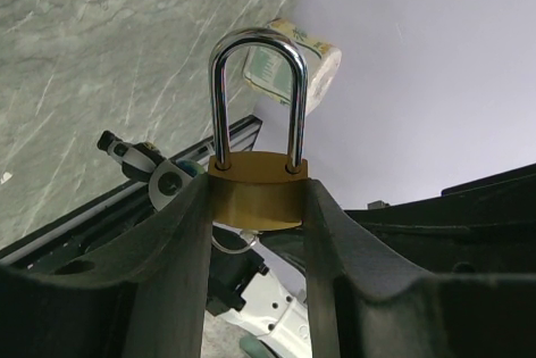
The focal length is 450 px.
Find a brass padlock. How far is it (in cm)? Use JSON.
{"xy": [256, 185], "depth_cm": 12.6}
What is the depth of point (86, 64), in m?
0.318
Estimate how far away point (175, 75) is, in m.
0.436
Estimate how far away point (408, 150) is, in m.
0.671
